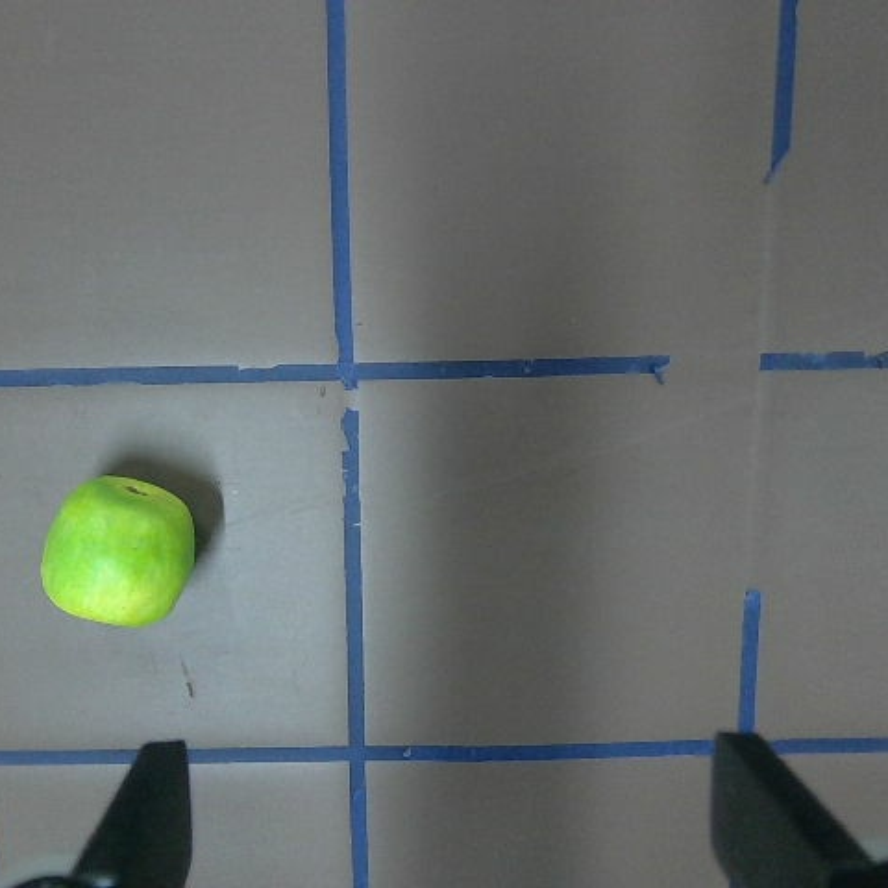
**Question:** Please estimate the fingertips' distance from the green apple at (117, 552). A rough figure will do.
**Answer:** 32 cm

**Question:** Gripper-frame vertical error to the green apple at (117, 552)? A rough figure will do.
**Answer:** 3 cm down

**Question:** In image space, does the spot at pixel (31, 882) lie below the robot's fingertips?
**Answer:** yes

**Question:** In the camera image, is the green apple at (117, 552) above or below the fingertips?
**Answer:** above

